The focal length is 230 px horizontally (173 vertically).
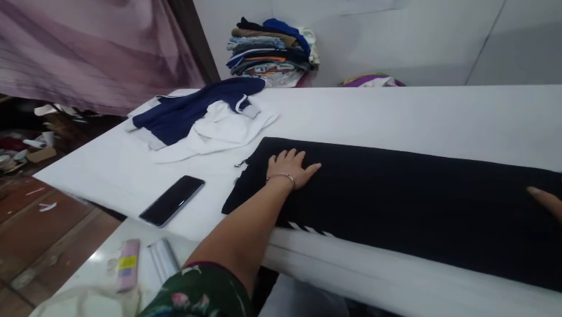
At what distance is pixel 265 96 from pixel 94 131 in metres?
1.953

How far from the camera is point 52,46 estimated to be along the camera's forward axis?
84.0 cm

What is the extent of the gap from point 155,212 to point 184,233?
10.1cm

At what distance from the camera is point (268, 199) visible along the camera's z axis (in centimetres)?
42.1

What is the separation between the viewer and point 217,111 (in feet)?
2.352

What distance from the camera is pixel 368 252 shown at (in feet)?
1.346

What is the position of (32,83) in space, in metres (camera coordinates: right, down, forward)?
(-1.061, -0.414, 0.768)

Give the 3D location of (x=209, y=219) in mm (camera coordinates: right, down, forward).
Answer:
(-152, 169, 489)

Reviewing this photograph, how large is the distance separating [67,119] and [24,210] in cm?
102.6

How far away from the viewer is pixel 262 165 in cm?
57.3

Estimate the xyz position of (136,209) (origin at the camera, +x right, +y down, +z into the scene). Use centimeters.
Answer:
(-34.3, 16.1, 52.1)

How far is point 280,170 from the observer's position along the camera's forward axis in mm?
524

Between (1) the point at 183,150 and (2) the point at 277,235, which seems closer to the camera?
(2) the point at 277,235

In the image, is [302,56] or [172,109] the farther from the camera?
[302,56]

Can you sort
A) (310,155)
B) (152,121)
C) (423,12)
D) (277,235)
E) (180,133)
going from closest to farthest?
(277,235) < (310,155) < (180,133) < (152,121) < (423,12)

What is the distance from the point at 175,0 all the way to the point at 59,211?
2291 mm

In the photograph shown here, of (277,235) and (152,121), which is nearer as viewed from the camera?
(277,235)

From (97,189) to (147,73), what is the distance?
1.223 m

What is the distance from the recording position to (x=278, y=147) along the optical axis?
0.628 meters

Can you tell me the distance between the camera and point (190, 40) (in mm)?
1712

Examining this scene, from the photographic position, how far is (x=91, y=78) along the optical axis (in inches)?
41.67

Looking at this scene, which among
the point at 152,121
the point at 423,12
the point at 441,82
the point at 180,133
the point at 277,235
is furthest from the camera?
the point at 441,82

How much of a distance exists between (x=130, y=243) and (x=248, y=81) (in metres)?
0.905
